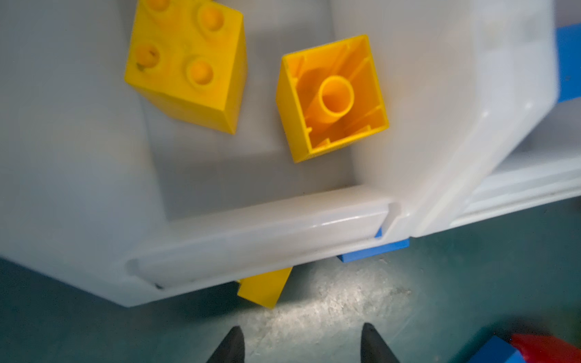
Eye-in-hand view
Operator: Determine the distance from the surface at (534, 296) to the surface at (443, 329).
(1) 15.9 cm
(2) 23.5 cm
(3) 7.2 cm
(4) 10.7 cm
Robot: 3
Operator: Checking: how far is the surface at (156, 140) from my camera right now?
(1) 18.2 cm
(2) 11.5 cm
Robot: 2
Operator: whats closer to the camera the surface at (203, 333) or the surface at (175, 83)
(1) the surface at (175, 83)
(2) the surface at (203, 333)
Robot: 1
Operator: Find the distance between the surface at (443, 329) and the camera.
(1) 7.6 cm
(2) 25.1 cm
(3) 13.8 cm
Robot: 3
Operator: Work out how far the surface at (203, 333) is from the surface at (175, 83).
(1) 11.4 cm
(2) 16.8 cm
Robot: 1
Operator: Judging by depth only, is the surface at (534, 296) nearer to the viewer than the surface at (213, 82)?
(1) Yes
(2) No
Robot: 2
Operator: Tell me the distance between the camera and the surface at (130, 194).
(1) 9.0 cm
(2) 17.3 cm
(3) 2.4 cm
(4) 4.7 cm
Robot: 1
